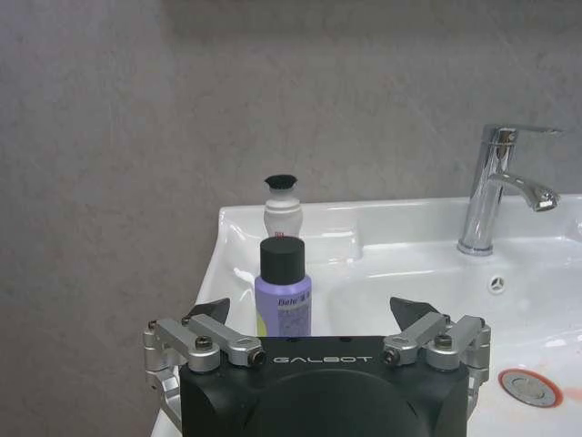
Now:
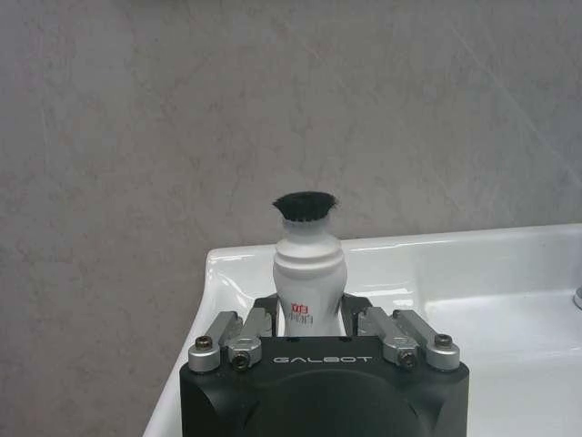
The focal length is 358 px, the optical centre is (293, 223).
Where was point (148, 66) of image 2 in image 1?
[184, 82]
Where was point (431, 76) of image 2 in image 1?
[370, 96]
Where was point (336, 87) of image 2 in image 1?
[308, 101]
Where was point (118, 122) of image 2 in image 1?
[162, 118]
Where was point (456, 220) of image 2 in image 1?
[386, 192]
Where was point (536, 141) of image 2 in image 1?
[437, 141]
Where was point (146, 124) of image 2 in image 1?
[181, 120]
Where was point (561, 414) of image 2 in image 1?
[434, 305]
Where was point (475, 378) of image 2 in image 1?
[386, 283]
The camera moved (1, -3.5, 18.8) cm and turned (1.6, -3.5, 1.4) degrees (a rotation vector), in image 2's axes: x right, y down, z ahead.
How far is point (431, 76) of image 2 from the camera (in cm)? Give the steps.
In image 1: (370, 96)
Lens distortion: small
Without the rotation = (370, 96) rotated by (-1.6, 3.5, -1.4) degrees = (389, 103)
Parallax in x = 389 - 431 = -42 px
Pixels from centre = 389 - 293 = 96 px
Depth = (focal length · move right - pixels from centre · move ahead) / parallax = (358 · 1 - 96 · 18.8) / (-42) = (358 - 1804.8) / (-42) = -1446.8 / (-42) = 34.4 cm
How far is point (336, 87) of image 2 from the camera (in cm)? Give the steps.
In image 1: (308, 101)
Lens distortion: small
Without the rotation = (308, 101) rotated by (-1.6, 3.5, -1.4) degrees = (327, 111)
Parallax in y = 111 - 87 = 24 px
Pixels from centre = 111 - 223 = -112 px
Depth = (focal length · move down - pixels from centre · move ahead) / parallax = (358 · (-3.5) - (-112) · 18.8) / 24 = (-1253 - (-2105.6)) / 24 = 852.6 / 24 = 35.5 cm
